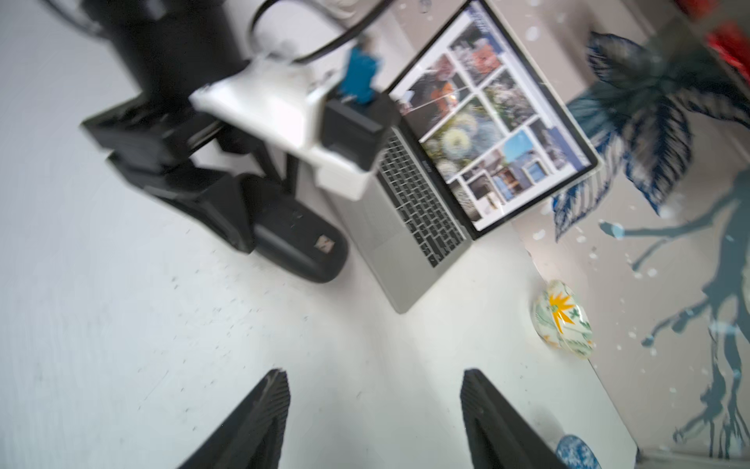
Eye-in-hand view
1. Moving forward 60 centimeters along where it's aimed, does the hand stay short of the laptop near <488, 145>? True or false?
False.
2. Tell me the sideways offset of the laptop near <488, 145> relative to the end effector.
18.0 centimeters right.
